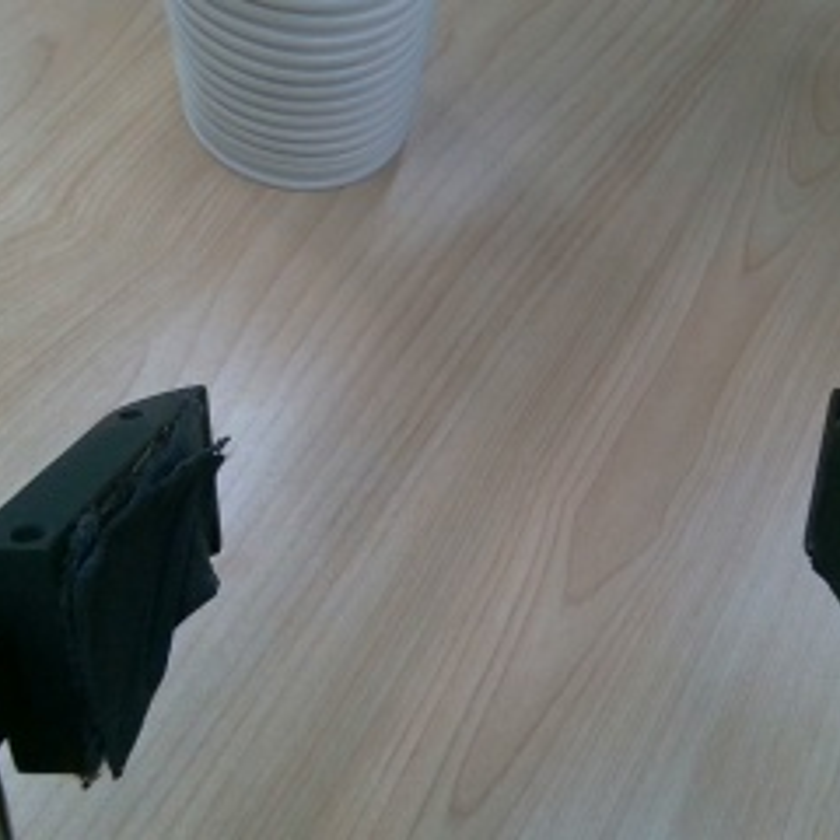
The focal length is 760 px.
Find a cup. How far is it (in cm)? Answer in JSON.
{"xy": [295, 68], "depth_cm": 18.8}
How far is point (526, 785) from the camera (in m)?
0.18
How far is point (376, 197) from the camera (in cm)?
23.3
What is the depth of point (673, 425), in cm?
22.2
